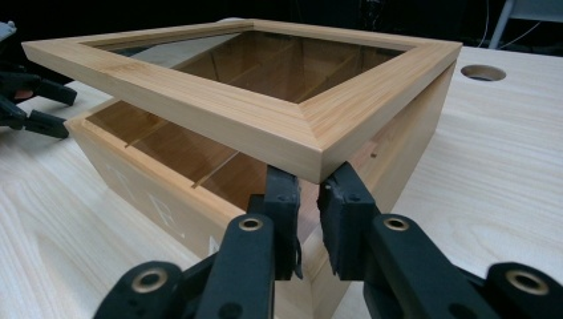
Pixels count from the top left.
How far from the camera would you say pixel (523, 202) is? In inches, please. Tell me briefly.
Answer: The z-distance from the camera to pixel (523, 202) is 8.5 in.
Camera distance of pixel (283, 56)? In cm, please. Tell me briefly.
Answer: Pixel (283, 56) appears at a camera distance of 29.3 cm.
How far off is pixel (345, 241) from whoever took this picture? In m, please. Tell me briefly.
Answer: Measured from the camera, pixel (345, 241) is 0.076 m away.
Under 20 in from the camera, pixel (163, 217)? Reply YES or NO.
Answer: YES
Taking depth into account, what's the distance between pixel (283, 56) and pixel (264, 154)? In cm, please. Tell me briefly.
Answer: The segment joining pixel (283, 56) and pixel (264, 154) has a length of 22.5 cm.
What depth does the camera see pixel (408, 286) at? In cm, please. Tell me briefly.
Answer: The range from the camera to pixel (408, 286) is 5.2 cm.
